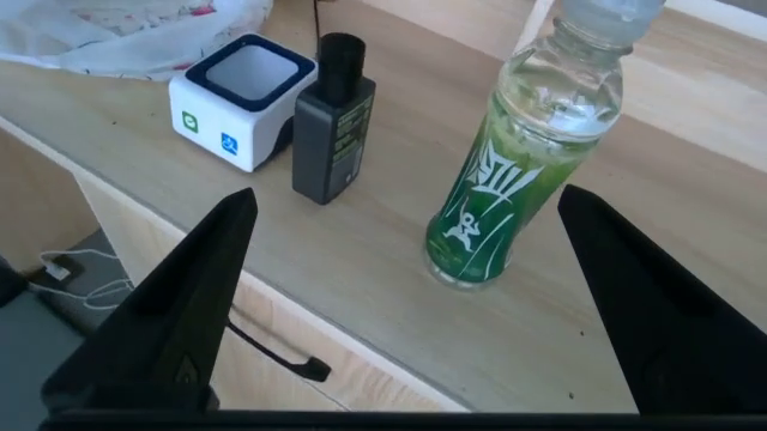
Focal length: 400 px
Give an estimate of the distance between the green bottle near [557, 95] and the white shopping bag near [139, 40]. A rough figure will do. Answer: 426mm
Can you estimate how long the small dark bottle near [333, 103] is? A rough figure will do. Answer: 138mm
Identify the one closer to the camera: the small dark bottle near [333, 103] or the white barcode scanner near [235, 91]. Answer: the small dark bottle
